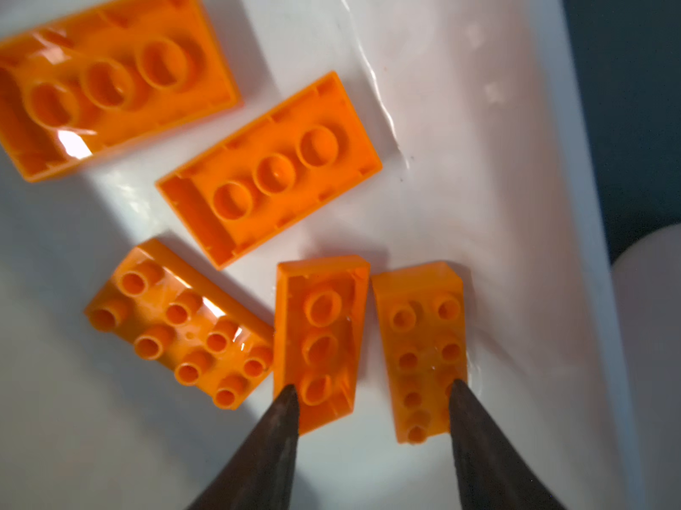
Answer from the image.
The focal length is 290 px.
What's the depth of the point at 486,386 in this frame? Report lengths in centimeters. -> 13.3 centimeters
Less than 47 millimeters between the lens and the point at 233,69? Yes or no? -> no
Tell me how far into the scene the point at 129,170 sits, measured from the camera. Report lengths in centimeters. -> 10.4 centimeters
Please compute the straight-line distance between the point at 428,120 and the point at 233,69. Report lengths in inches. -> 2.7 inches
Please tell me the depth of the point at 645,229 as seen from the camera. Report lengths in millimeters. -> 121 millimeters
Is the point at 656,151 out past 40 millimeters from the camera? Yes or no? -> yes
